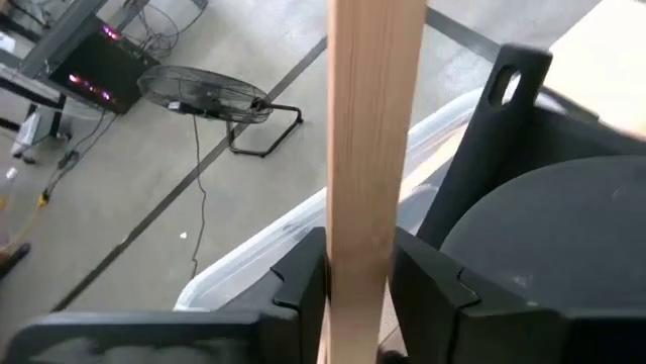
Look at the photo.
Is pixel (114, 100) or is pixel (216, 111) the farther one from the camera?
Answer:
pixel (114, 100)
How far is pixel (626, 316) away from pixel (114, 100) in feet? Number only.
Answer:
9.4
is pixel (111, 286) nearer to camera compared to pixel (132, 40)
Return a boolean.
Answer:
True
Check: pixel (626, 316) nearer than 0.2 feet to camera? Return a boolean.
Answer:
True
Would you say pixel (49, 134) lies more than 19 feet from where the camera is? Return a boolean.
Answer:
False
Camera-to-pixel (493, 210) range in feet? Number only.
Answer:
0.5
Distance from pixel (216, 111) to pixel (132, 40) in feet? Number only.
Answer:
5.0
